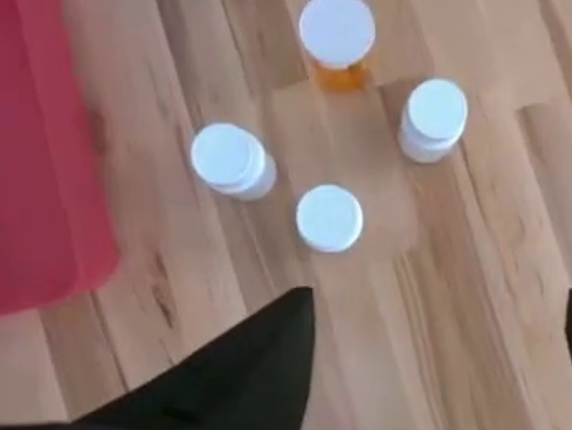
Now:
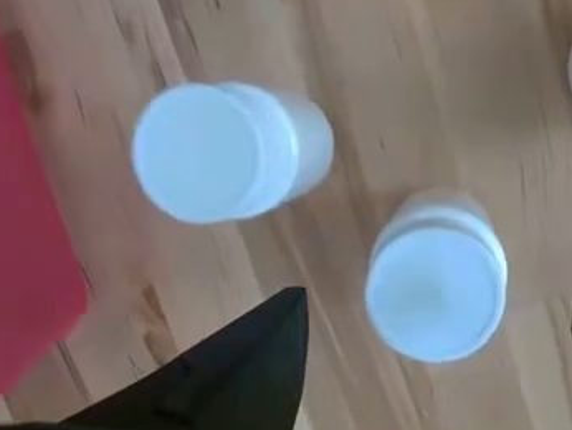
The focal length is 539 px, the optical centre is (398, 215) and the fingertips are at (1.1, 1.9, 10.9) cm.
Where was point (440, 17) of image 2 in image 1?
[333, 111]
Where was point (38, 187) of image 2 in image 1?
[100, 194]
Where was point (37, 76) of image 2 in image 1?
[105, 134]
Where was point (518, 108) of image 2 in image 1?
[373, 156]
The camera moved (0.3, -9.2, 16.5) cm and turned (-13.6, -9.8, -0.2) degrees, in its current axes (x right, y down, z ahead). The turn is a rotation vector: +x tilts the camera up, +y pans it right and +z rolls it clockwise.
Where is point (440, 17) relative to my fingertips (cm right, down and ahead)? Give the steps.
In image 1: (333, 111)
Lens distortion: small
Corrected for the turn = (333, 111) rotated by (13.6, 9.8, 0.2) degrees = (425, -30)
Shift in y = -30 − 17 = -47 px
Pixels from centre = -30 − 215 = -245 px
Depth = (focal length × move down − pixels from centre × move ahead) ÷ shift = (539 × (-9.2) − (-245) × 16.5) ÷ (-47) = (-4958.8 − (-4042.5)) ÷ (-47) = -916.3 ÷ (-47) = 19.5 cm
Right of the camera = (x − centre x) × depth ÷ focal length = (440 − 398) × 19.5 ÷ 539 = 1.5 cm
Down from the camera = (y − centre y) × depth ÷ focal length = (17 − 215) × 19.5 ÷ 539 = -7.2 cm
Offset = (right, down, depth) − fingertips = (1.5, -7.2, 19.5) − (1.1, 1.9, 10.9) = (0.4, -9.1, 8.6) cm
Between the fingers? no
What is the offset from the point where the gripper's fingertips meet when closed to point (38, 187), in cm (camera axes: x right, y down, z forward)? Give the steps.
In image 1: (100, 194)
Lens distortion: small
Corrected for the turn = (100, 194) rotated by (13.6, 9.8, 0.2) degrees = (203, 68)
Shift in x = 203 − 38 = 165 px
Pixels from centre = 203 − 398 = -195 px
Depth = (focal length × move right − pixels from centre × move ahead) ÷ shift = (539 × 0.3 − (-195) × 16.5) ÷ 165 = (161.7 − (-3217.5)) ÷ 165 = 3379.2 ÷ 165 = 20.5 cm
Right of the camera ≈ -13.9 cm
Down from the camera ≈ -1.1 cm
Offset = (right, down, depth) − fingertips = (-13.9, -1.1, 20.5) − (1.1, 1.9, 10.9) = (-15.0, -3.0, 9.6) cm
Between the fingers? no
